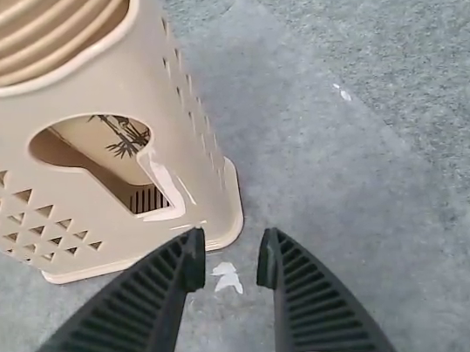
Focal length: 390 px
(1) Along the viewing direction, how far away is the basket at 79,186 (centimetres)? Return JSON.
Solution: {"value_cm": 17.8}
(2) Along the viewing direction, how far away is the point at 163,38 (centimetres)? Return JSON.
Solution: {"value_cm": 15.6}
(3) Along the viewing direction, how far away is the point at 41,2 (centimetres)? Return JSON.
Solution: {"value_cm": 11.1}
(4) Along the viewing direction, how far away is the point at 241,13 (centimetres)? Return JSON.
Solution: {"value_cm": 39.4}
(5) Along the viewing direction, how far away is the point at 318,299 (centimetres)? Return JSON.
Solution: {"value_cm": 10.0}
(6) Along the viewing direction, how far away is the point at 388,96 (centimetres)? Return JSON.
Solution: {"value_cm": 28.8}
